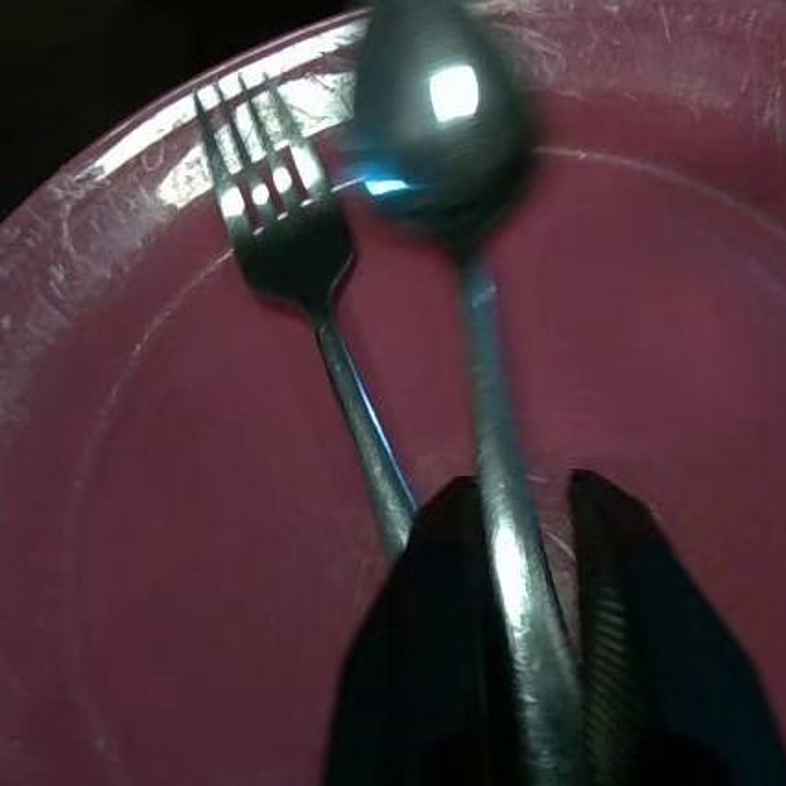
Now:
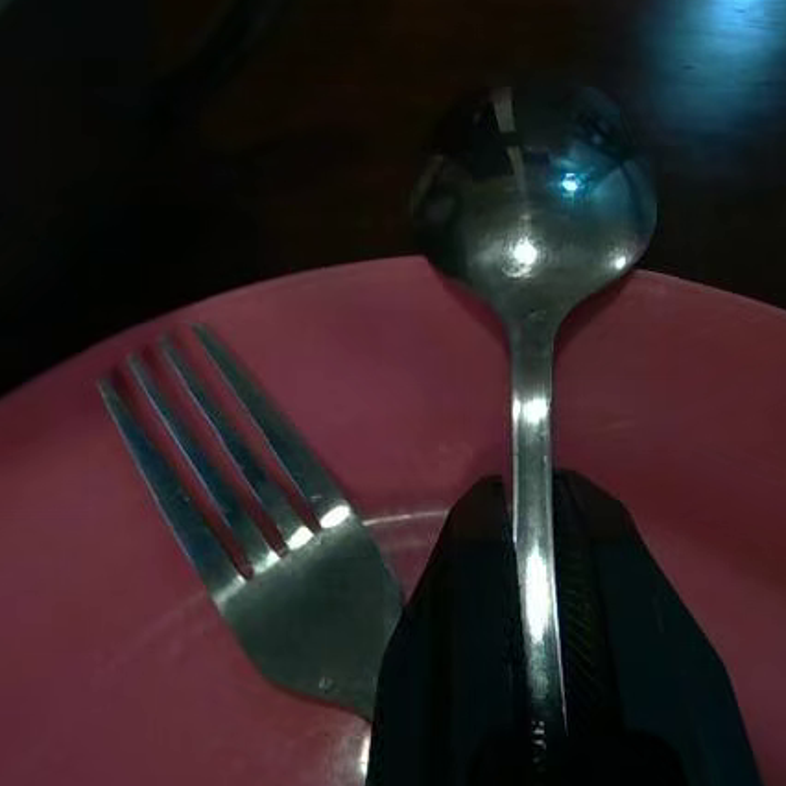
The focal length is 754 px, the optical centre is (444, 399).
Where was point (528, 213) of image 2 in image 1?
out of view
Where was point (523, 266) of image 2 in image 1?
out of view
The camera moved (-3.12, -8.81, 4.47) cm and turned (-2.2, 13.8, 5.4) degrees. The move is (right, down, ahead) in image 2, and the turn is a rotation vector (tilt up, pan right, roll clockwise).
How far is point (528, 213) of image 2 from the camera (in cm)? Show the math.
Match in image 1: out of view, so can't triangulate
Depth: about 11.2 cm
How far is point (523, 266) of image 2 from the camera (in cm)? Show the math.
Match in image 1: out of view, so can't triangulate
Depth: about 10.8 cm
